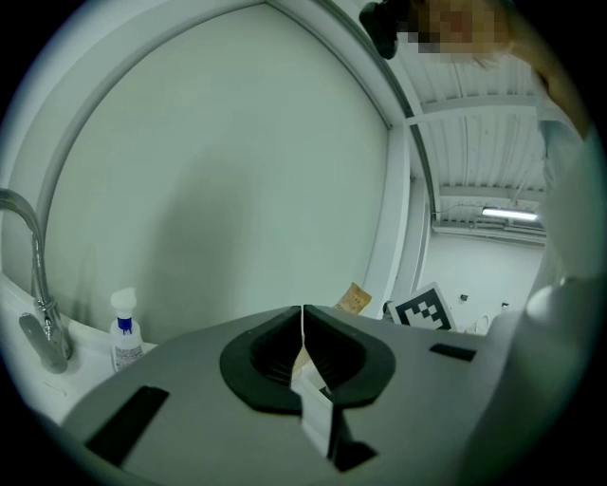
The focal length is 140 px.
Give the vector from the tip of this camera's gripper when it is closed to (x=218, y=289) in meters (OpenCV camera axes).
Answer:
(-0.251, 0.084, 0.260)

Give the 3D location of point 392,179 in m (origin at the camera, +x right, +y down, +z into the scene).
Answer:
(0.718, -0.497, 0.986)

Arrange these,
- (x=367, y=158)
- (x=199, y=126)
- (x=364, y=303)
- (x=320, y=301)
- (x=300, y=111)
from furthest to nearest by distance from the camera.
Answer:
(x=367, y=158)
(x=320, y=301)
(x=300, y=111)
(x=199, y=126)
(x=364, y=303)

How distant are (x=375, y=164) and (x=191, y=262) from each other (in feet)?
3.866

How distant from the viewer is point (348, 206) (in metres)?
0.721

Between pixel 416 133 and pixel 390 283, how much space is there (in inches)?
68.28

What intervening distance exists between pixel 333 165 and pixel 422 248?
2.260m

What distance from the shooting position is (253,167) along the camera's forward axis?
399 mm

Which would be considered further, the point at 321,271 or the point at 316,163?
the point at 321,271

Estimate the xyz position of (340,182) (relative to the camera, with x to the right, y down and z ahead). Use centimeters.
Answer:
(19.0, -29.3, 66.7)

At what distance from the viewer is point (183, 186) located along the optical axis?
289 mm

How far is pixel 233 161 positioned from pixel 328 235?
473 mm

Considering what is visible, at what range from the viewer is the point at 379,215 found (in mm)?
992

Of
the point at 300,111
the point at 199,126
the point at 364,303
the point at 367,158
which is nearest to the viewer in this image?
the point at 364,303

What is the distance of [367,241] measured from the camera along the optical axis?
2.948ft

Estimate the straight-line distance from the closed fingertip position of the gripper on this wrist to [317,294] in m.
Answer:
0.568

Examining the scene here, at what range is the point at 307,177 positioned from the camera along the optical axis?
535 millimetres

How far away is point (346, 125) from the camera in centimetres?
66.4

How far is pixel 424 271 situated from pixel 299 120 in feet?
12.729

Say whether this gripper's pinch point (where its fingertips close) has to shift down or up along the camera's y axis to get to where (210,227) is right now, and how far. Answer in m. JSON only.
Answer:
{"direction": "up", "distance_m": 0.092}

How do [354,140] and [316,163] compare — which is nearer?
[316,163]

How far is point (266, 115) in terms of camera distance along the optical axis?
0.393 metres

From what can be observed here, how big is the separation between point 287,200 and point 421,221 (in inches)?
73.11

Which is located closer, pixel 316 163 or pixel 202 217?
pixel 202 217

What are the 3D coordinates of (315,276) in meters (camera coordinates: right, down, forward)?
(0.056, 0.154, 0.617)

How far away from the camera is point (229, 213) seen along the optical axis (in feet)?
1.223

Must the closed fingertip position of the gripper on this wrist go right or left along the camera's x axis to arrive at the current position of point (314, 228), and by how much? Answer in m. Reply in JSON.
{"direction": "right", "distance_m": 0.041}
